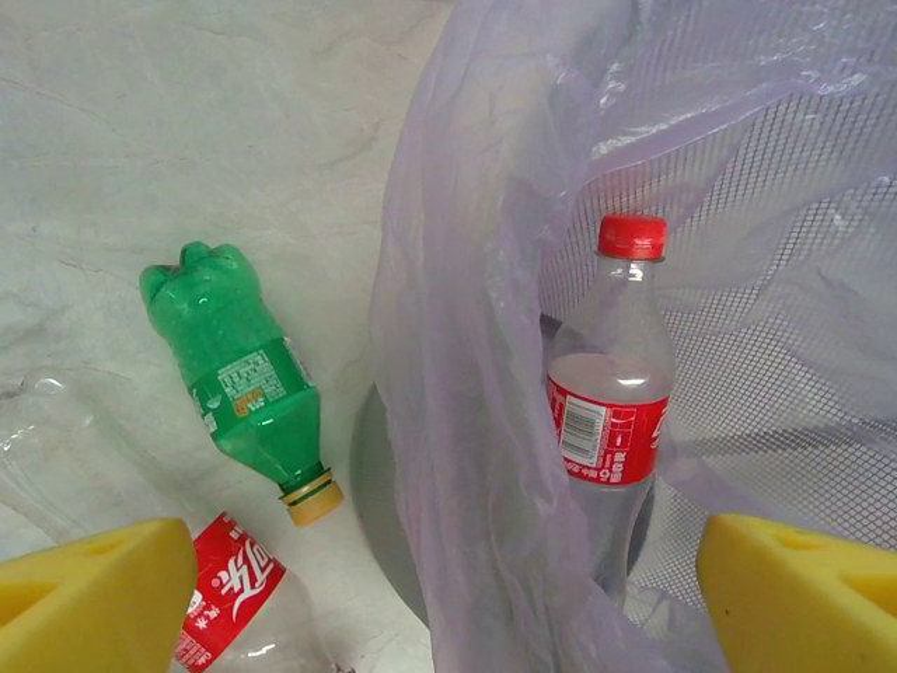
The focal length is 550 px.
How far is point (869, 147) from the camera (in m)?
0.20
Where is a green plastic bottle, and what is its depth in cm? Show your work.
Position in the image: (257, 400)
Opposite edges: (181, 256), (318, 516)
Apparent size = √((318 - 181)² + (516 - 256)²) = 294 px
Actual size ≈ 16.2 cm
Distance from the camera = focal length · actual size / apparent size = 550 · 16.2 / 294 = 30.3 cm
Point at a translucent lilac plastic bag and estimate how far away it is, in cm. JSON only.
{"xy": [733, 118], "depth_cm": 18.7}
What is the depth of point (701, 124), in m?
0.19
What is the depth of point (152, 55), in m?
0.37
